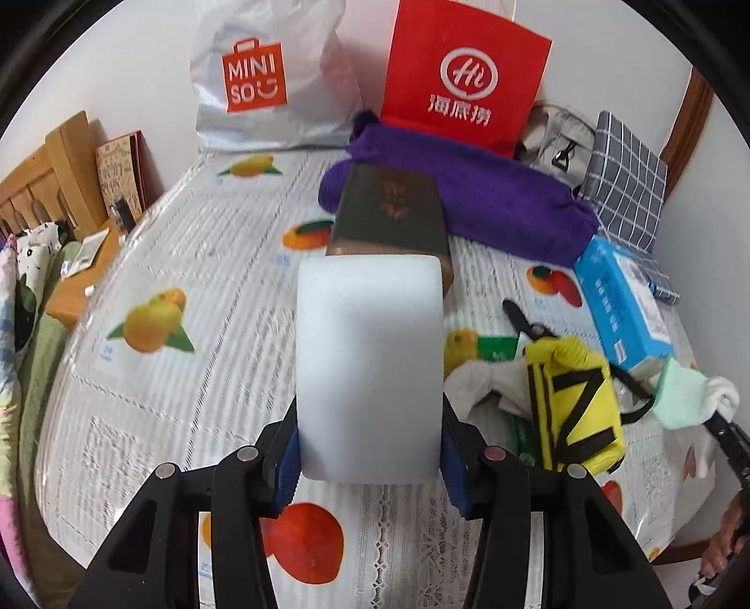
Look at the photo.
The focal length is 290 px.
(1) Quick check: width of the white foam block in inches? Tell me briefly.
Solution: I'd say 1.9 in.
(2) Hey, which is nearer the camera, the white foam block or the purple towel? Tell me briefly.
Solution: That's the white foam block.
